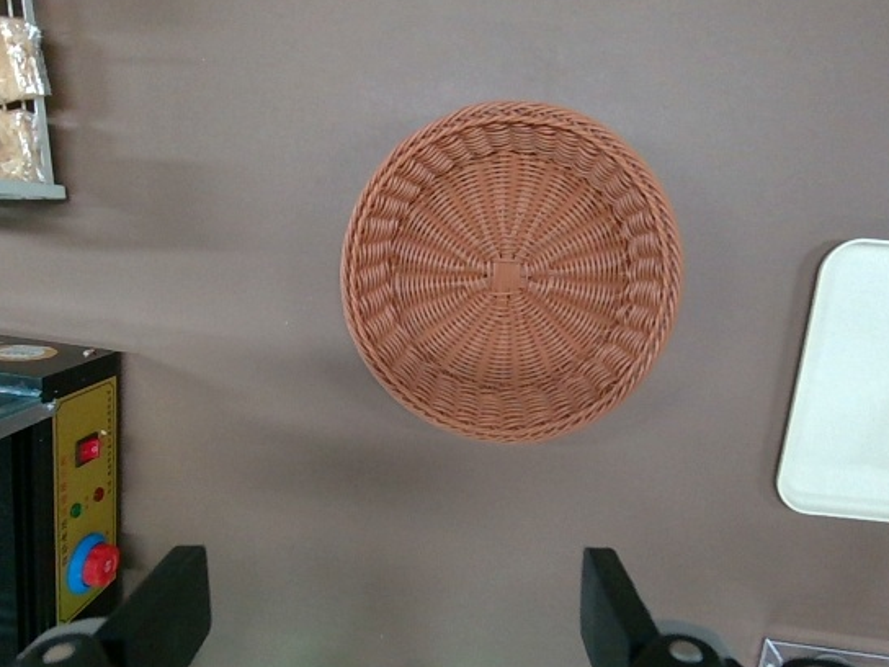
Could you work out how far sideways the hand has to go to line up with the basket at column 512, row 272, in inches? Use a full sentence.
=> The off-center distance of the basket at column 512, row 272 from the gripper centerline is 2.9 in to the right.
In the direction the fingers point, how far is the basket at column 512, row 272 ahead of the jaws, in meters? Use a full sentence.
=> The axial distance from the jaws to the basket at column 512, row 272 is 0.437 m.
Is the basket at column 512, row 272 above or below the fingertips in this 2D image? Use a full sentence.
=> The basket at column 512, row 272 appears above the fingertips in the 2D image.
